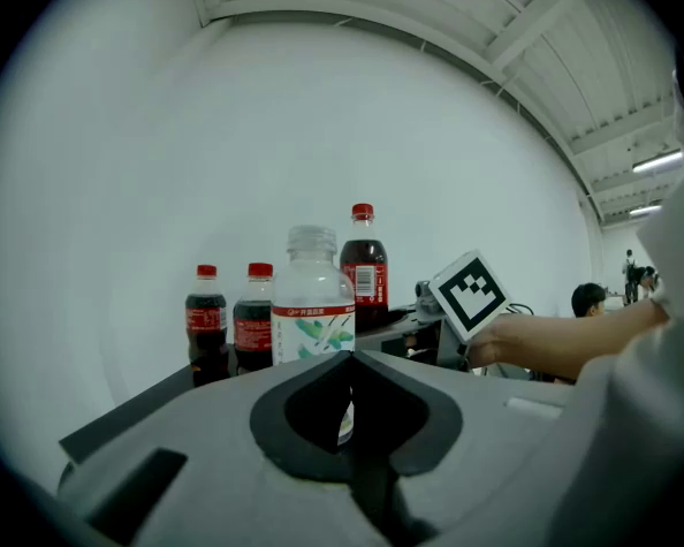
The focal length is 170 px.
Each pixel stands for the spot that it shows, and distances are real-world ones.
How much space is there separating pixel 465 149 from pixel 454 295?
0.831 metres

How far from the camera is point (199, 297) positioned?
0.206 metres

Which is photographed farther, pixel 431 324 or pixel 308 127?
pixel 308 127

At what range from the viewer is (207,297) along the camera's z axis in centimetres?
21.2

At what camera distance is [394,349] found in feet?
0.524

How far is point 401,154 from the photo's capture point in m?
0.496

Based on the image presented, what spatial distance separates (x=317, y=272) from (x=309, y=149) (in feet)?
1.618

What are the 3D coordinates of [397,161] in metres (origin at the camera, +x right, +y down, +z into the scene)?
(0.180, -0.367, 0.492)

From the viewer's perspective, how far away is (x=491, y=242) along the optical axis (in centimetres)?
54.0

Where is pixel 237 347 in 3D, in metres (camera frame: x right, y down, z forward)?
(-0.115, 0.081, 0.169)

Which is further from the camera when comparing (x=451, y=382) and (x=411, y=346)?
(x=411, y=346)

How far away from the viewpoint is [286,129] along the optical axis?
43.1 centimetres

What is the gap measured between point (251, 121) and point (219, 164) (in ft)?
0.595

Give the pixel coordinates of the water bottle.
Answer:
(314, 303)

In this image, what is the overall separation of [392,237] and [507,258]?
55.4cm

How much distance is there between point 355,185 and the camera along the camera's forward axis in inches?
18.14

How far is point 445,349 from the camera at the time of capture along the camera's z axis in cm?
14.7

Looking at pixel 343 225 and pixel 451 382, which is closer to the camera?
pixel 451 382
